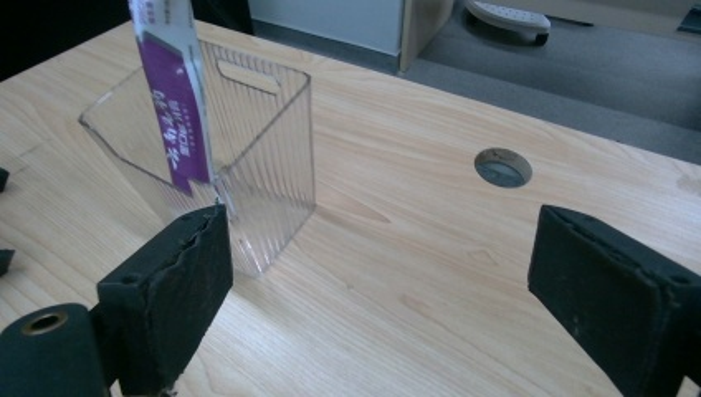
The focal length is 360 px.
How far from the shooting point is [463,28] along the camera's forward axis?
5.523 feet

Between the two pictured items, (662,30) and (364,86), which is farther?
(662,30)

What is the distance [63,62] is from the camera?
45.1 cm

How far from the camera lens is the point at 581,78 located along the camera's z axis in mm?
1409

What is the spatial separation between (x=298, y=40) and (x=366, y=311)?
1578 mm

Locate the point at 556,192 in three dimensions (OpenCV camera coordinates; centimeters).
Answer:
(17.4, -0.5, 30.1)

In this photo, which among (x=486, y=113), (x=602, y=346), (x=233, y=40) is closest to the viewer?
(x=602, y=346)

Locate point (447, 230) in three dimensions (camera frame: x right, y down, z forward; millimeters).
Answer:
(75, 25, 279)

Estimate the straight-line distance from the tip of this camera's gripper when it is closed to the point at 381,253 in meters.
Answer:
0.158

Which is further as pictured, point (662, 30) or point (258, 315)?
point (662, 30)

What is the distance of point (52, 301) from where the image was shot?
0.807 feet

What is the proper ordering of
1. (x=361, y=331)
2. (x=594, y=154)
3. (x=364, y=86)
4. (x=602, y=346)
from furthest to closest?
(x=364, y=86), (x=594, y=154), (x=361, y=331), (x=602, y=346)

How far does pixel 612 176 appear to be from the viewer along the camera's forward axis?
1.022 ft

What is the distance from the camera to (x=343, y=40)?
1.498m

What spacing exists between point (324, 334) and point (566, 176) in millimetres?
246

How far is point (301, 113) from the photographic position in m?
0.209

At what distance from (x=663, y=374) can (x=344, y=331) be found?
0.612ft

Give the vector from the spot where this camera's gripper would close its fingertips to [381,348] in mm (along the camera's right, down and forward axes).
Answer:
(11, 87, 111)

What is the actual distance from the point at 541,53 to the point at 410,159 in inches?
60.62

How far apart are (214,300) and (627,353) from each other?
85 millimetres

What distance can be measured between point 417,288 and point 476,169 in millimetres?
133

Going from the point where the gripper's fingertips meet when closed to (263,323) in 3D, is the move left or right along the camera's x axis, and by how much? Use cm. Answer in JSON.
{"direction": "left", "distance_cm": 6.5}

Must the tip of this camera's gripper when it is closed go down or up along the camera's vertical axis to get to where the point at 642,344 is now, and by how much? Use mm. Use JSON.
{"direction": "down", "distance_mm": 19}

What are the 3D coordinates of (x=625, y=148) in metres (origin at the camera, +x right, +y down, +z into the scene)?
(0.258, -0.047, 0.334)

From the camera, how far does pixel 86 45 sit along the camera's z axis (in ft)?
1.562

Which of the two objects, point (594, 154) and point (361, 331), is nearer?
point (361, 331)

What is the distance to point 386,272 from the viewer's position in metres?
0.257
